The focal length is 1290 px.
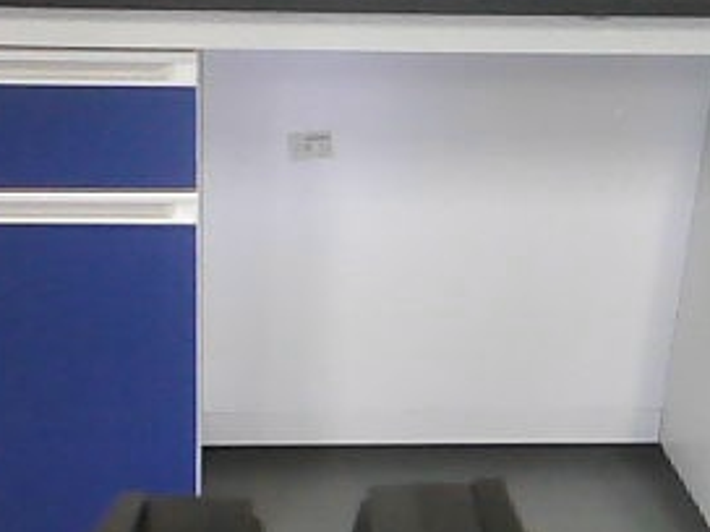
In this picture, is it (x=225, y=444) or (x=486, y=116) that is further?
(x=225, y=444)

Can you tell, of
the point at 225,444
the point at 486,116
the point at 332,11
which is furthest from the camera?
the point at 225,444

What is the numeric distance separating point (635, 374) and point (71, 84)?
95.1 cm

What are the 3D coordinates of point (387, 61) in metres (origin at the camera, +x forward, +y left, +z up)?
(1.612, -0.040, 0.255)

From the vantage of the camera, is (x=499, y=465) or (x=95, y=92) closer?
(x=95, y=92)

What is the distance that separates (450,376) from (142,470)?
539 mm

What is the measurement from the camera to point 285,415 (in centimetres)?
179.8

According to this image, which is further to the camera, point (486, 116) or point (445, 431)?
point (445, 431)

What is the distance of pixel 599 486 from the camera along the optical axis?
1.802 metres

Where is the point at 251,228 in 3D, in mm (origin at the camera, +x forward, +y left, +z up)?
(1678, 136, 48)

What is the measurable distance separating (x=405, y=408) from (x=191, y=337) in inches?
21.04

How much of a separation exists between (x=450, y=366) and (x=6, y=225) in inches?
28.62

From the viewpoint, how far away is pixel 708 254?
5.480 feet

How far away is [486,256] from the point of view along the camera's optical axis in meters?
1.730

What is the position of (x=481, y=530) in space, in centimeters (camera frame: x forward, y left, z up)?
(10.2, -1.0, -2.1)

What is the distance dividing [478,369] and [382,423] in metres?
0.156

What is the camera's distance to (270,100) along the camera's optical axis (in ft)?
5.295

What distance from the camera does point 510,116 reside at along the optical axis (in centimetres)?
165.6

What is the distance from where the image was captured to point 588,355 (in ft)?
5.924

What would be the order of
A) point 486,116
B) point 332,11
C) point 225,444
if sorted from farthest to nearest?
point 225,444 → point 486,116 → point 332,11

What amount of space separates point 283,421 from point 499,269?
36.7 centimetres

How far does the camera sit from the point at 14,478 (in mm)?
1385

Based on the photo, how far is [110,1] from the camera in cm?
117.9
